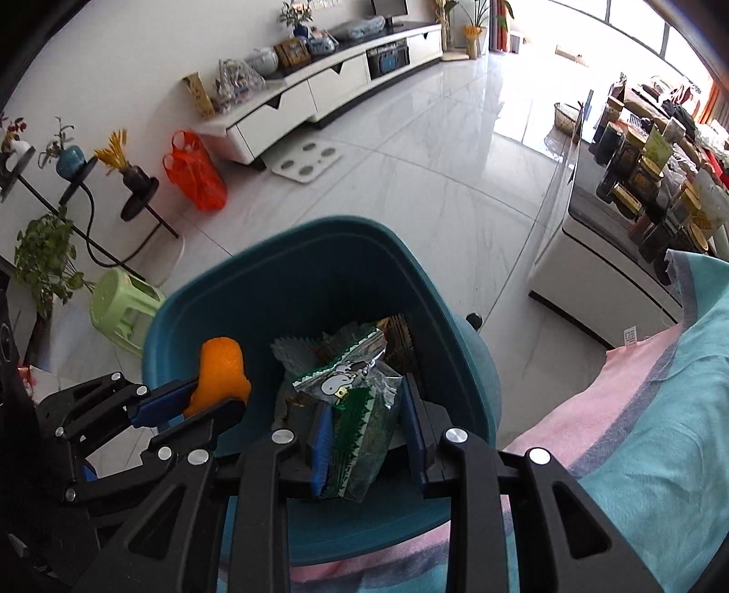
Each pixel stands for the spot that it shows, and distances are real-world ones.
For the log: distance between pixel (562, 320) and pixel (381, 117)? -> Around 1.410 m
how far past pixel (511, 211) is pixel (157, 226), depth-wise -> Around 0.204 m
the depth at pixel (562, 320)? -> Around 0.745 m
